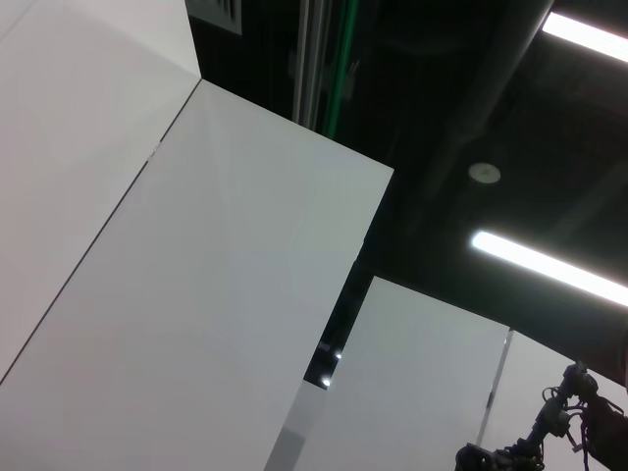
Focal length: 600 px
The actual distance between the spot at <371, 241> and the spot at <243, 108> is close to 2.49 m.
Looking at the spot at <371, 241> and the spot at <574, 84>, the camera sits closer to the spot at <574, 84>.
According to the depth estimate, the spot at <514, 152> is 3.04 m from the camera.
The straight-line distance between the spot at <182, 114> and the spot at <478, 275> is 2.70 m.
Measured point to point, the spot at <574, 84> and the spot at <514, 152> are 0.46 m apart.
